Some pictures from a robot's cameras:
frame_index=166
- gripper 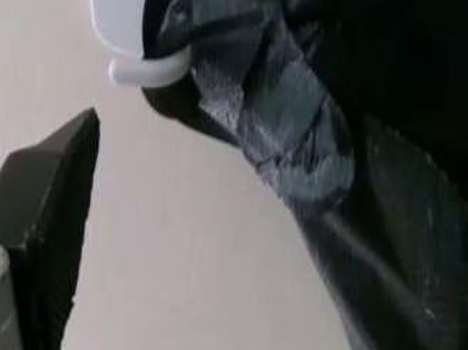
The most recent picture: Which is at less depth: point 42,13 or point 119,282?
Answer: The nearer one is point 42,13.
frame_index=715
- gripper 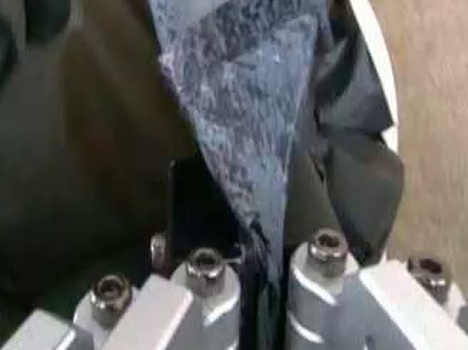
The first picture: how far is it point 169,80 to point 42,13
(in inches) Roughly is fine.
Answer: Around 3 inches, point to point.
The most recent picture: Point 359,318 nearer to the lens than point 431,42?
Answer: Yes.
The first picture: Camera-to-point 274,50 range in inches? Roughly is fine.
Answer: Close to 5 inches.
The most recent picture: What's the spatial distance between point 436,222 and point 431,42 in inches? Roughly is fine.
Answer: The distance is about 6 inches.
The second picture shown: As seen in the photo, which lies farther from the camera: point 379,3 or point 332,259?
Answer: Point 379,3, I'd say.
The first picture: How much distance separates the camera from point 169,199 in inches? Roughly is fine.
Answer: 9 inches, roughly.
